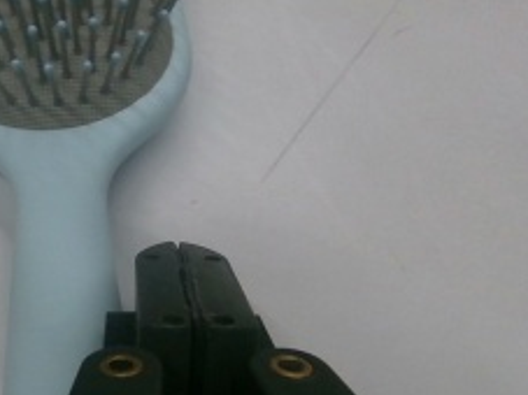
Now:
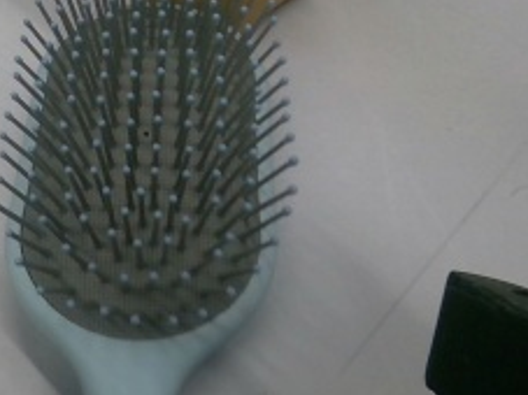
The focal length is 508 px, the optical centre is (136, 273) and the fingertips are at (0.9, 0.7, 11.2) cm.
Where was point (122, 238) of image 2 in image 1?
[34, 32]
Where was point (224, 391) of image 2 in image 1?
[152, 202]
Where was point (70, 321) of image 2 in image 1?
out of view
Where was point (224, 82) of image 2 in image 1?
out of view
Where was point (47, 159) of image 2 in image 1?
out of view
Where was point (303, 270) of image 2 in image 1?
[216, 100]
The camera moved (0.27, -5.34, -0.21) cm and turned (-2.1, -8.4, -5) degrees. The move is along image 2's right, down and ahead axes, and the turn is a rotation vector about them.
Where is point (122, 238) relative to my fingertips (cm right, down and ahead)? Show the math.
Match in image 1: (34, 32)
Lens distortion: small
Corrected for the turn = (34, 32) rotated by (2.1, 8.4, 5) degrees = (131, 8)
Disparity in y = 8 − 238 = -230 px
Pixels from centre = 8 − 273 = -265 px
Depth = (focal length × move down − pixels from centre × move ahead) / disparity = (508 × (-5.34) − (-265) × (-0.21)) / (-230) = (-2712.72 − 55.65) / (-230) = -2768.37 / (-230) = 12.0 cm
Right of the camera = (x − centre x) × depth / focal length = (122 − 136) × 12.0 / 508 = -0.3 cm
Down from the camera = (y − centre y) × depth / focal length = (238 − 273) × 12.0 / 508 = -0.8 cm
Offset = (right, down, depth) − fingertips = (-0.3, -0.8, 12.0) − (0.9, 0.7, 11.2) = (-1.2, -1.5, 0.8) cm
Between the fingers? maybe
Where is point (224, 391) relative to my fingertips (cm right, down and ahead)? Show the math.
Match in image 1: (152, 202)
Lens distortion: small
Corrected for the turn = (152, 202) rotated by (2.1, 8.4, 5) degrees = (235, 187)
Disparity in y = 187 − 391 = -204 px
Pixels from centre = 187 − 273 = -86 px
Depth = (focal length × move down − pixels from centre × move ahead) / disparity = (508 × (-5.34) − (-86) × (-0.21)) / (-204) = (-2712.72 − 18.06) / (-204) = -2730.78 / (-204) = 13.4 cm
Right of the camera = (x − centre x) × depth / focal length = (224 − 136) × 13.4 / 508 = 2.3 cm
Down from the camera = (y − centre y) × depth / focal length = (391 − 273) × 13.4 / 508 = 3.1 cm
Offset = (right, down, depth) − fingertips = (2.3, 3.1, 13.4) − (0.9, 0.7, 11.2) = (1.4, 2.4, 2.2) cm
Between the fingers? no
